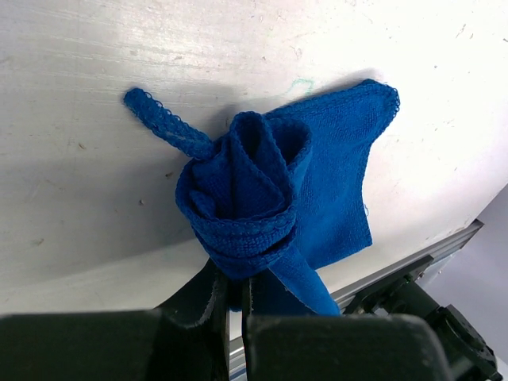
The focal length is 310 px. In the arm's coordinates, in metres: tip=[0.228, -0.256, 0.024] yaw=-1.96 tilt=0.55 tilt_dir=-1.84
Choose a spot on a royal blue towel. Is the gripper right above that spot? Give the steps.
Royal blue towel: at (246, 186)
Where the gripper would land: (227, 222)
Error right in the picture ≈ -0.004 m
Error up in the picture ≈ 0.048 m
Picture right, in the arm's axes = (cos(yaw), sin(yaw)) = (cos(-1.96), sin(-1.96)) = (-0.379, -0.925)
Picture up, in the arm's axes = (-sin(yaw), cos(yaw)) = (0.925, -0.379)
Move = error right × picture right + error up × picture up = -0.004 × (-0.379, -0.925) + 0.048 × (0.925, -0.379) = (0.046, -0.014) m
Goal = tip + move = (0.228, -0.256) + (0.046, -0.014) = (0.274, -0.270) m
Distance to move = √(0.046² + (-0.014)²) = 0.048 m
Lined up (within 0.02 m)? 0.048 ≥ 0.02, so no
